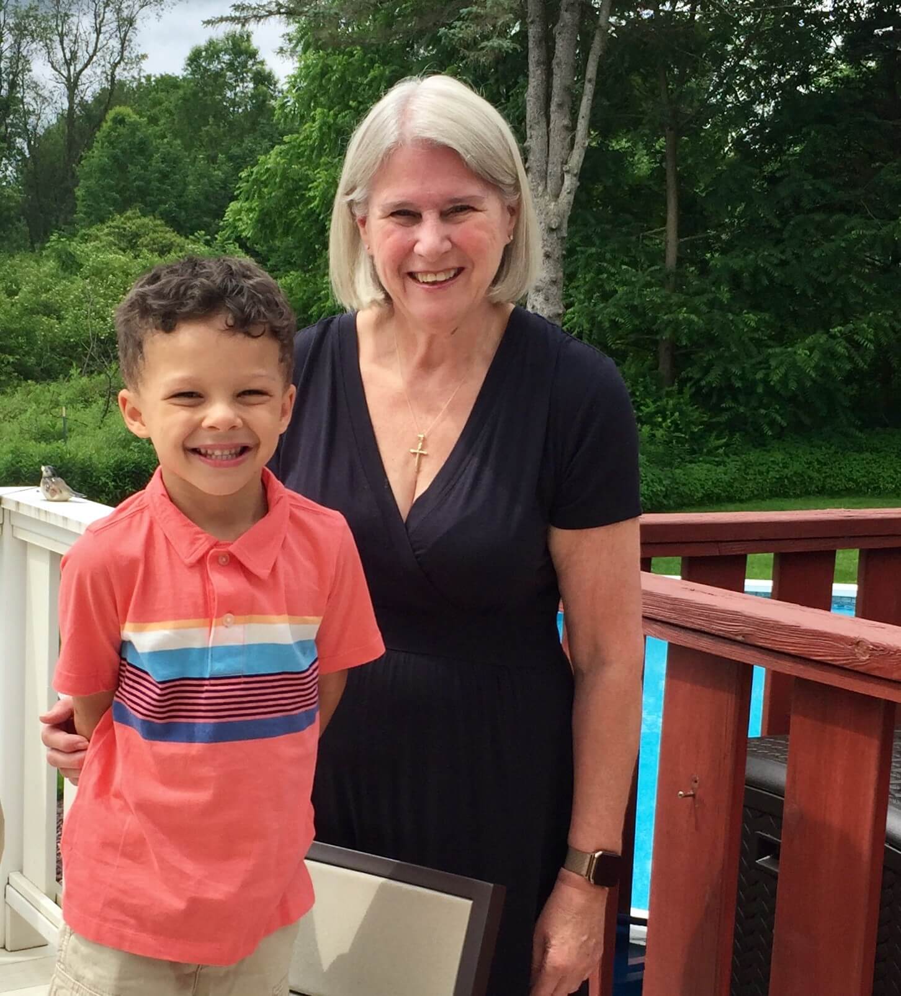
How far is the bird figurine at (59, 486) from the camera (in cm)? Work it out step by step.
Opposite edges: (44, 465), (82, 499)
Real size ≈ 9.5 cm
Size in the image = √((82 - 44)² + (499 - 465)²) = 51 px
Focal length ≈ 1130 px
Depth = focal length × real size / size in the image = 1130 × 9.5 / 51 = 210.5 cm
